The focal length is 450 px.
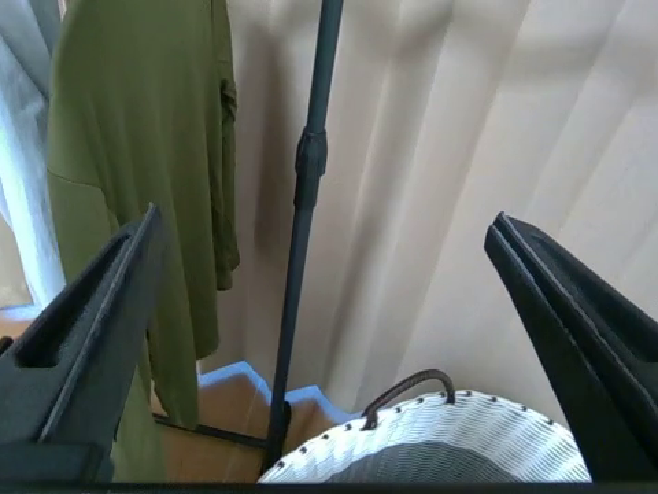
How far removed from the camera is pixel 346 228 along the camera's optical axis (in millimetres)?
841

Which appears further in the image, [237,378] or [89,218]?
[237,378]

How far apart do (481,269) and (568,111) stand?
302 mm

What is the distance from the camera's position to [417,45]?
629mm

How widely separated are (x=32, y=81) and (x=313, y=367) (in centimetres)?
93.4

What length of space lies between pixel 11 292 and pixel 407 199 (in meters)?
0.92

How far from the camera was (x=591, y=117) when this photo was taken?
66.2 cm

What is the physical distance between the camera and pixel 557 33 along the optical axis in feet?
2.00

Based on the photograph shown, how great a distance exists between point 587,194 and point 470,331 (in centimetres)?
35.8

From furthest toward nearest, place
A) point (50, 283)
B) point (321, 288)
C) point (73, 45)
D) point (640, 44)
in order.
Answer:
point (321, 288), point (640, 44), point (50, 283), point (73, 45)

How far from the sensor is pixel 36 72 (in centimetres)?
34.5

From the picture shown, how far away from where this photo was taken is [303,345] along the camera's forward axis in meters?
1.08

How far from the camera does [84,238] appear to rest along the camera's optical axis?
32.0cm

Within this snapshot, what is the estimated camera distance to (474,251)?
0.82 meters

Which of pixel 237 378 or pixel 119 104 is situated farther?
pixel 237 378

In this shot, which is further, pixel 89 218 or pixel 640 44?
pixel 640 44

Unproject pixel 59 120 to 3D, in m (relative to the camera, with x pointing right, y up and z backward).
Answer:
(-0.177, 0.084, -0.280)

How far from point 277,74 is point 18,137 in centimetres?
40.5

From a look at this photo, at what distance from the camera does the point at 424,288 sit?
90.6cm

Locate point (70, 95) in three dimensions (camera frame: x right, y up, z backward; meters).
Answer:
(-0.171, 0.100, -0.281)

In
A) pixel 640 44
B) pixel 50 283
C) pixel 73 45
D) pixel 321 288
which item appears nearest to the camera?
pixel 73 45

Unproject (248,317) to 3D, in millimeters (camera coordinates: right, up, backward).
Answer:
(-191, -170, -1054)

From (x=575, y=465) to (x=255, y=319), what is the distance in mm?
670
